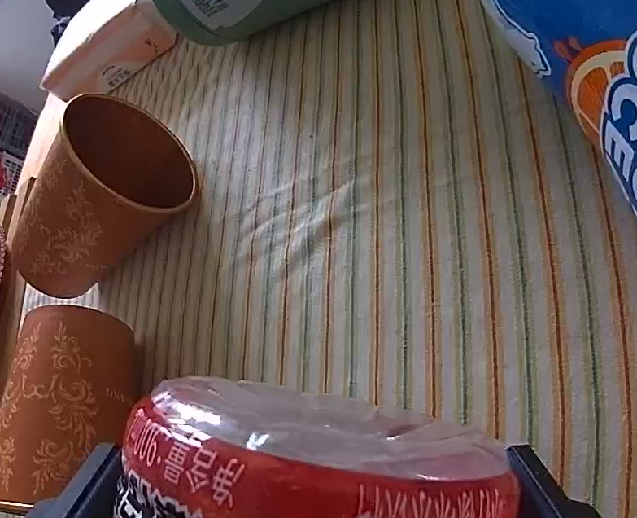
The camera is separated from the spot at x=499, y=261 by 14.2 cm.
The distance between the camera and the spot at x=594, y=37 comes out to 8.9 cm.
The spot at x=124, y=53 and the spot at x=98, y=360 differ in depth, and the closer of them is the spot at x=98, y=360.
